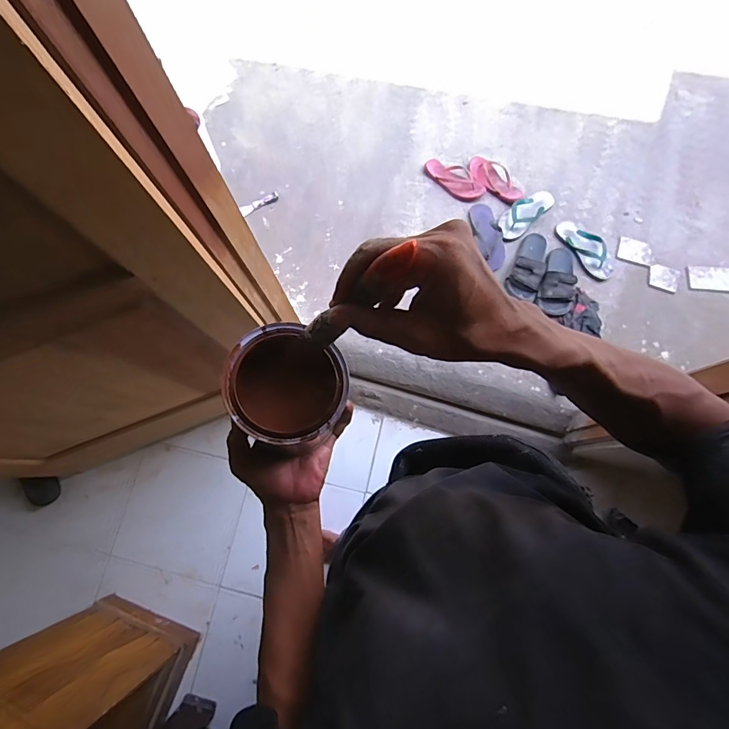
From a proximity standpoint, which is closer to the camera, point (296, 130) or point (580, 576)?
point (580, 576)

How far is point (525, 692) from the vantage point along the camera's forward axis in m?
0.20

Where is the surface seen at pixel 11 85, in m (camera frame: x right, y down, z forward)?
(-0.281, -0.221, 0.327)

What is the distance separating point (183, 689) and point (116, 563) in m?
0.45

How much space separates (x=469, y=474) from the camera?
45.8 cm

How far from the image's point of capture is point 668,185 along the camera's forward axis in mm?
1444

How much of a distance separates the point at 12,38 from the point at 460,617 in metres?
0.51

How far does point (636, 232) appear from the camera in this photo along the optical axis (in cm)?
140.7

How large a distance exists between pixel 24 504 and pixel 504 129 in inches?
84.17

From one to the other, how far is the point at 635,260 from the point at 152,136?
4.713 feet

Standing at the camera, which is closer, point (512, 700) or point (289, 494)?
point (512, 700)

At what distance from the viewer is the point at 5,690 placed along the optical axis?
0.79 m

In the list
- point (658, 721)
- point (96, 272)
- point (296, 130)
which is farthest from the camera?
point (296, 130)

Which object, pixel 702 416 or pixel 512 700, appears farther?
pixel 702 416

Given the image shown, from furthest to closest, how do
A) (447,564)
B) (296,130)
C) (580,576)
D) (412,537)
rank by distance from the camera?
(296,130) > (412,537) > (447,564) > (580,576)

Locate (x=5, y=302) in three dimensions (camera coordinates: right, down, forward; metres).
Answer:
(-0.521, -0.089, 0.582)

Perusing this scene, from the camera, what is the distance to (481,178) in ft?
4.81

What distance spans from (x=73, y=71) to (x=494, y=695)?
0.57 metres

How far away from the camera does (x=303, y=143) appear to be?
1579mm

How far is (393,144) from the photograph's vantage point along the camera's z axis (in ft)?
5.14

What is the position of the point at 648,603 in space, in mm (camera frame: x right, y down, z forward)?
(149, 127, 213)

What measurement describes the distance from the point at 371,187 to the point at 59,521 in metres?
1.59

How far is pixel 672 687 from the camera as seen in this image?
0.17 m
